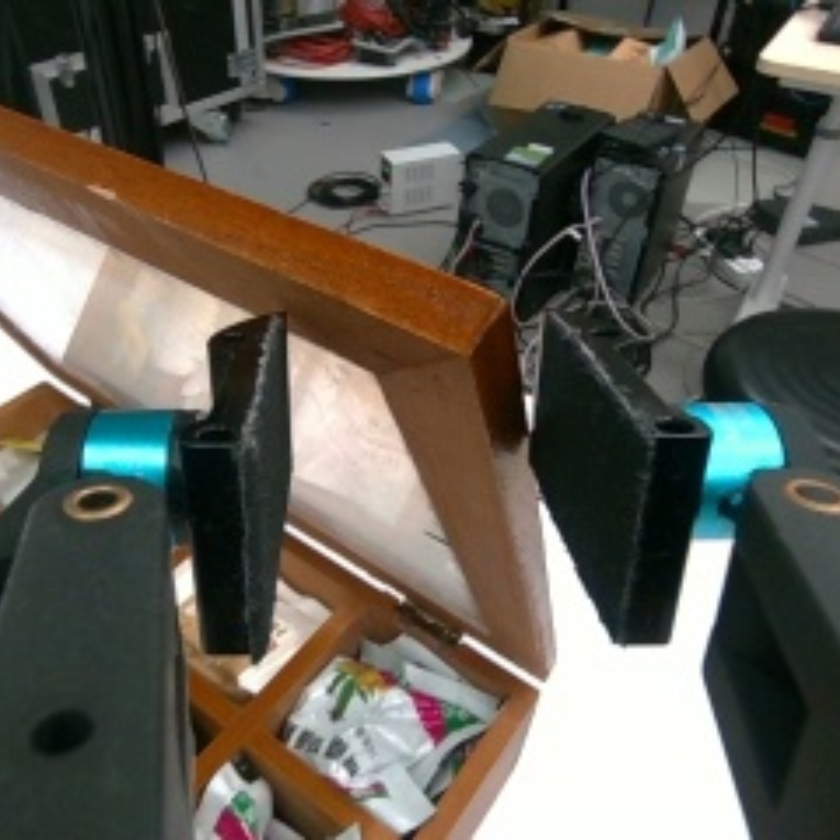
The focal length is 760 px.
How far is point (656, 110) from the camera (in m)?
2.235
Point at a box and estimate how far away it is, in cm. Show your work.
Position in the image: (551, 64)
Endpoints: (498, 70), (722, 66)
Apparent size = √((722 - 498)² + (70 - 66)²) = 224 px
Actual size ≈ 68.0 cm
Distance from the camera = focal length × actual size / apparent size = 760 × 68.0 / 224 = 230.7 cm
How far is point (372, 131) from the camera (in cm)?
256.0
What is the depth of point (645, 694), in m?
0.293
